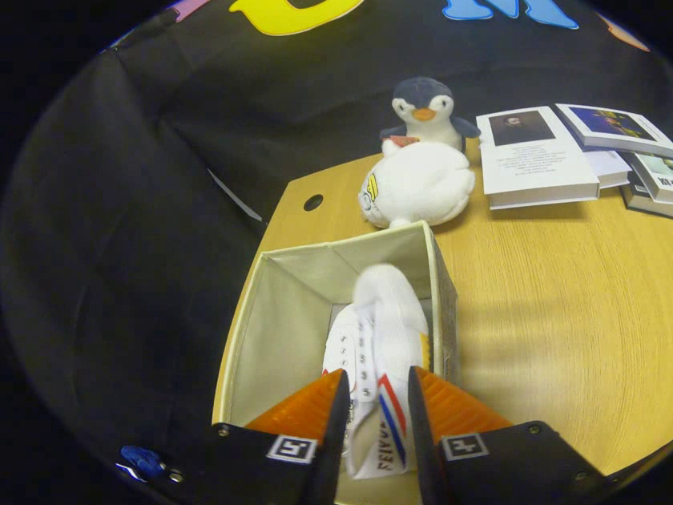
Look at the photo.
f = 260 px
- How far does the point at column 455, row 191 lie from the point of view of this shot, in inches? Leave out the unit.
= 12.9
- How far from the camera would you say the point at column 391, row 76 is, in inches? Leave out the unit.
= 18.4
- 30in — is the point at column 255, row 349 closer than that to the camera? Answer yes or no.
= yes
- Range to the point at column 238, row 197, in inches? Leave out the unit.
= 38.3
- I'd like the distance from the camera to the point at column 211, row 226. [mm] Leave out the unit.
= 829
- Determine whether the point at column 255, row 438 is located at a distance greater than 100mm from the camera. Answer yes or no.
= no
